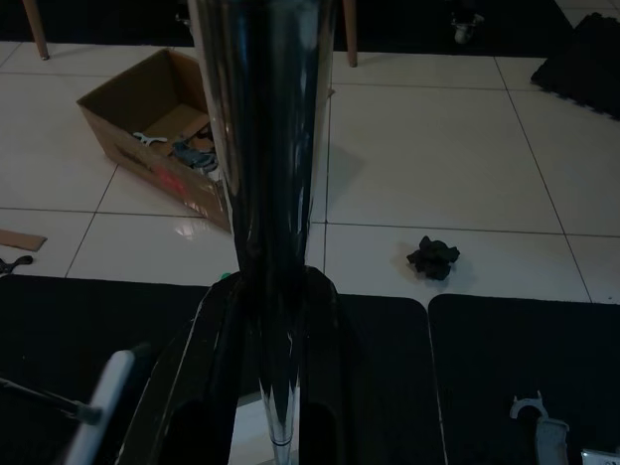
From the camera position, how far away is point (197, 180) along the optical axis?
31.35 inches

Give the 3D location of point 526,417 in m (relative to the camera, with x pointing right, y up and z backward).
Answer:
(0.361, -0.309, -0.671)

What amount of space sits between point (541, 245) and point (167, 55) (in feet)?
3.36

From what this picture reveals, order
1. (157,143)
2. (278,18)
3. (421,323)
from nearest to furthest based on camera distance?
(278,18)
(421,323)
(157,143)

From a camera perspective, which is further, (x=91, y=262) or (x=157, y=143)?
(x=157, y=143)

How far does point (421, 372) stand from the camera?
72.3 centimetres

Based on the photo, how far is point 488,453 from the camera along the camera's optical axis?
64.4 centimetres

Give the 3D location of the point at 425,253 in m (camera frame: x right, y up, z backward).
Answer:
(0.234, -0.043, -0.814)

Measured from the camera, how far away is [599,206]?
94.8 centimetres

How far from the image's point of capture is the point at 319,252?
2.892ft

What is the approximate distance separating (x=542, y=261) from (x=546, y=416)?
332 mm

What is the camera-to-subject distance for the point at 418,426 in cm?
67.0

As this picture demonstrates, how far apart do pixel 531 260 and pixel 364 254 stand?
1.176 feet

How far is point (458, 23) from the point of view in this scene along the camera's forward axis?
1.29 meters

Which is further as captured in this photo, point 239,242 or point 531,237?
point 531,237

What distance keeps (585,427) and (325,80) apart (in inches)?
32.40

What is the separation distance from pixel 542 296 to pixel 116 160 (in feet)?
3.39

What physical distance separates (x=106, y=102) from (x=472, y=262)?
0.93 meters

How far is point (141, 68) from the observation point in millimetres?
1003

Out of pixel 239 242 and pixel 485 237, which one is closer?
pixel 239 242

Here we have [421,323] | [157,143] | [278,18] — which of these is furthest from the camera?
[157,143]

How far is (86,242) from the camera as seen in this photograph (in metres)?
0.90

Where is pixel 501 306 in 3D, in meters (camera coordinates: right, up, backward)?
(0.379, -0.147, -0.797)
